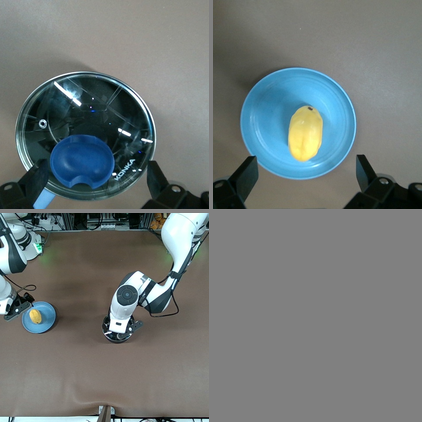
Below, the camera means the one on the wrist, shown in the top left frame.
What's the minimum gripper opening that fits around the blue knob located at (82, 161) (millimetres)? 60 mm
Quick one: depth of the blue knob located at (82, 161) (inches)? Around 6.3 in.
